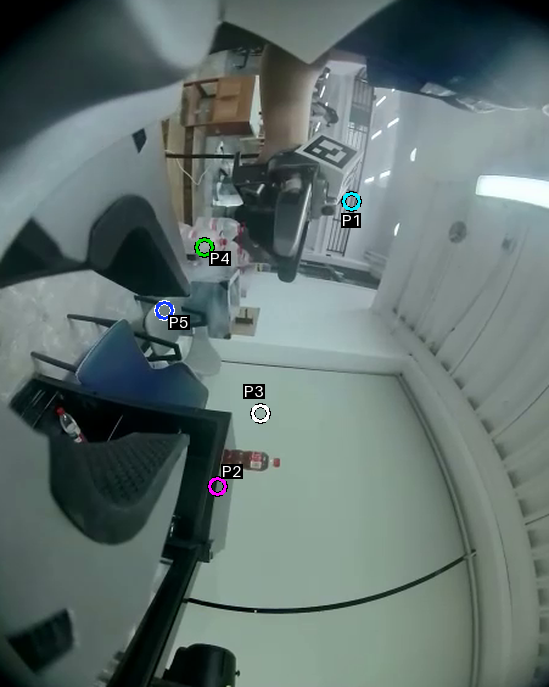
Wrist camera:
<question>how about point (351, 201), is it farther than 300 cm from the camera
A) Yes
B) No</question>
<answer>A) Yes</answer>
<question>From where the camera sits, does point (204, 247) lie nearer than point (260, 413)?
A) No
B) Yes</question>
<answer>A) No</answer>
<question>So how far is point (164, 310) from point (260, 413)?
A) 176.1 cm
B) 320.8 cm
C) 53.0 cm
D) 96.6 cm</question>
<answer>D) 96.6 cm</answer>
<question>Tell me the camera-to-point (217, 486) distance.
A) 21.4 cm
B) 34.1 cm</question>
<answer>B) 34.1 cm</answer>
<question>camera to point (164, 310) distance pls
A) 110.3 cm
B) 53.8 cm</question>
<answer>A) 110.3 cm</answer>
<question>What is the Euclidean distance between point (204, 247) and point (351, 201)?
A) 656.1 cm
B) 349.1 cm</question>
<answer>A) 656.1 cm</answer>
